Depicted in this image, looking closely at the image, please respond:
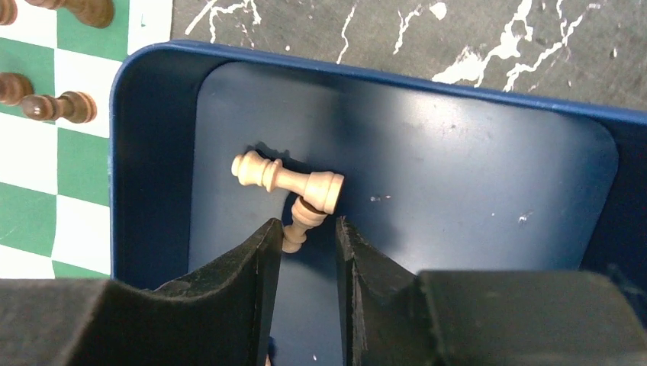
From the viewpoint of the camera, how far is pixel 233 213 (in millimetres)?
162

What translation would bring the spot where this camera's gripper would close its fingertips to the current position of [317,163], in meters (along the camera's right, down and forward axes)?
(0.005, -0.028, 0.002)

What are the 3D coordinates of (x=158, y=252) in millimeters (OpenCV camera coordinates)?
(-71, 28, 140)

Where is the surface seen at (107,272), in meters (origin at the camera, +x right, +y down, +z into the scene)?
(-0.118, 0.047, 0.179)

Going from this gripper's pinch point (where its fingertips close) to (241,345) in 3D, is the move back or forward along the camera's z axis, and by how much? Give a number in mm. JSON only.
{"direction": "back", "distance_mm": 75}

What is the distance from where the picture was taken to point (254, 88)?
14.6 centimetres

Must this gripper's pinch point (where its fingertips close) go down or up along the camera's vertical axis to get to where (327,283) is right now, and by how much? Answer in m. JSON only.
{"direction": "down", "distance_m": 0.031}

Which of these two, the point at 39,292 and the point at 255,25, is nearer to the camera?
the point at 39,292

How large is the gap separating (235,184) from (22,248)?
0.135m

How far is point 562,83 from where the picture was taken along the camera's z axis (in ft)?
0.435

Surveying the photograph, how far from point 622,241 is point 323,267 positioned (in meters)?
0.124

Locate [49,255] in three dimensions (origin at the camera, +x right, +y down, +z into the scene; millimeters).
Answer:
(-154, 38, 183)

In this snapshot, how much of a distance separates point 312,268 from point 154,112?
0.324ft

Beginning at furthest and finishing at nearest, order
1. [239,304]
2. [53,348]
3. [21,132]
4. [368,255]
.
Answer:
1. [21,132]
2. [368,255]
3. [239,304]
4. [53,348]

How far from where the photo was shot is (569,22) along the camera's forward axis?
127 millimetres

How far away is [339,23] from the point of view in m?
0.138

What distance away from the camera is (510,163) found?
140 millimetres

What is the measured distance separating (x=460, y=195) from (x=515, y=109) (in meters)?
0.042

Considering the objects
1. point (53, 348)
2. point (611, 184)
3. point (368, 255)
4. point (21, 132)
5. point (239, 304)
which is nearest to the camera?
point (53, 348)

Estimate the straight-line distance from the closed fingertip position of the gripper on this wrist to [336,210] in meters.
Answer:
0.016

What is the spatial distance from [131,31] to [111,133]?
0.076 m

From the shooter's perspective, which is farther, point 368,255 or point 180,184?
point 180,184

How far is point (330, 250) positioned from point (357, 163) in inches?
1.77

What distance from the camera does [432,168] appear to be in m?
0.145

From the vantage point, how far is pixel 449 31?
0.437 feet

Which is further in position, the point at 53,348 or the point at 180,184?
the point at 180,184

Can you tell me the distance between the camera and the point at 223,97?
0.148 metres
